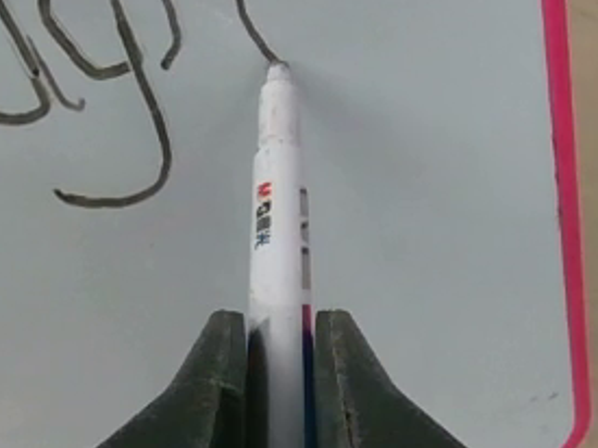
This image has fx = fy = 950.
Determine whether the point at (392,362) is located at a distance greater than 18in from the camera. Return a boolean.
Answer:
false
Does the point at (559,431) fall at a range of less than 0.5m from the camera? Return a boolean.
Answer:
true
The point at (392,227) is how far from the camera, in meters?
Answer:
It's 0.24m away.
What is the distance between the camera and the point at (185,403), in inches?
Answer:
Close to 4in.
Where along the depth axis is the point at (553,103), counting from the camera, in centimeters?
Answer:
Looks like 23cm.
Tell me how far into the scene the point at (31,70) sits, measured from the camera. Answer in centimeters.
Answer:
That's 19cm.
